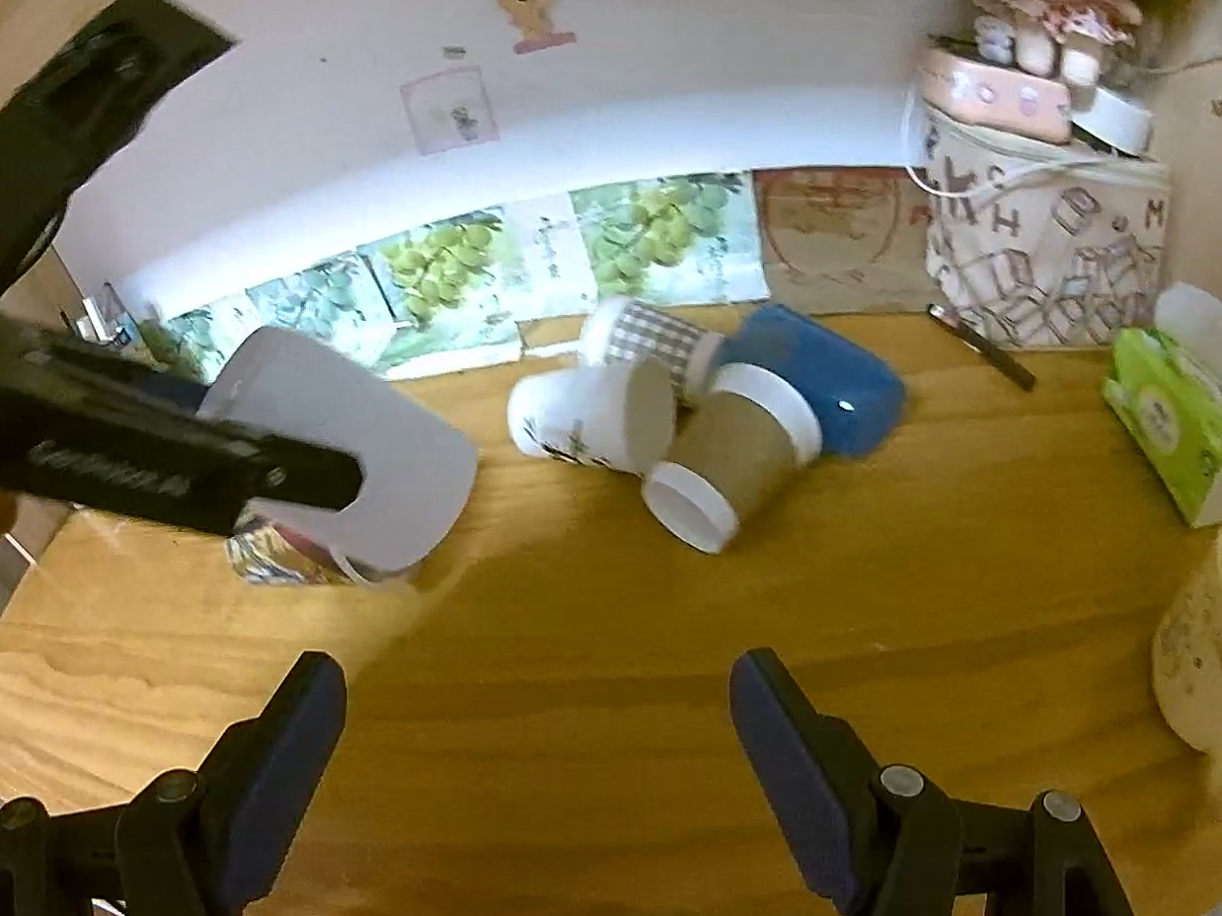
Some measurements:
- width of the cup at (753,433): 2.2 inches
